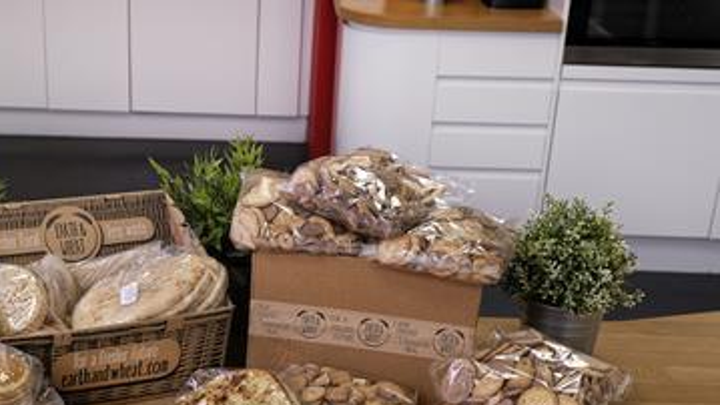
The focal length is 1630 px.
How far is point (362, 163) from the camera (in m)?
2.25
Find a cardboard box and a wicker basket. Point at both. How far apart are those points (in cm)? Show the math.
Cardboard box: pixel (357, 317), depth ~ 223.1 cm
Wicker basket: pixel (97, 347), depth ~ 219.3 cm
Offset across the image ~ 35.6 cm
Depth offset = 223.1 - 219.3 = 3.8 cm
Total distance = sqrt(offset across the image**2 + depth offset**2) = sqrt(35.6**2 + 3.8**2) = 35.8 cm
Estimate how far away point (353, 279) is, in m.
2.21
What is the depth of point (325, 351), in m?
2.26
